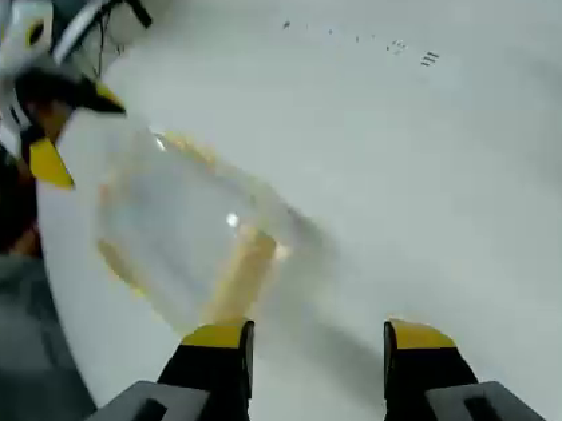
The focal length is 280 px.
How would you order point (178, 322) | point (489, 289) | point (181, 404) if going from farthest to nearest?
1. point (178, 322)
2. point (489, 289)
3. point (181, 404)

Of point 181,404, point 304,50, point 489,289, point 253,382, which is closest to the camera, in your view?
point 181,404

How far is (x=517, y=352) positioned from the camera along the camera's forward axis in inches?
5.14

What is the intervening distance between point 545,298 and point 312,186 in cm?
24.5

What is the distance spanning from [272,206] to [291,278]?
0.09 m

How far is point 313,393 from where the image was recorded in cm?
20.0

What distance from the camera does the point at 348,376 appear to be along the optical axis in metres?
0.19

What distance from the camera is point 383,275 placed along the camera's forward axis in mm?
216

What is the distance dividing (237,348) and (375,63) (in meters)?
0.38

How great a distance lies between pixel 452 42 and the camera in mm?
288

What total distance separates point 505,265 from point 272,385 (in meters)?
0.22

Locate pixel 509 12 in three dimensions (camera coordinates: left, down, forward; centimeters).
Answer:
(-36.9, -33.1, 26.3)

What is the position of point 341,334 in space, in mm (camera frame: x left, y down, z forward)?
(-48, 102, 212)

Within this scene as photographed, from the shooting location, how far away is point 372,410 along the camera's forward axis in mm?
170

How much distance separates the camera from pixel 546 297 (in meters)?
0.13

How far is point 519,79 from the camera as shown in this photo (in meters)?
0.21

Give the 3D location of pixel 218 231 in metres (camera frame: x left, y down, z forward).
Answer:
(0.075, 0.026, 0.333)

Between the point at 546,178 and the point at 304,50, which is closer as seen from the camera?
the point at 546,178

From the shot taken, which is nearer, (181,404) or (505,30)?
(181,404)

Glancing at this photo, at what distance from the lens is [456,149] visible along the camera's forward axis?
227mm

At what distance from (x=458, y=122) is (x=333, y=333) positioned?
0.24 m

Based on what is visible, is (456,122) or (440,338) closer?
(440,338)

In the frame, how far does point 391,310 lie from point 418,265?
0.139ft
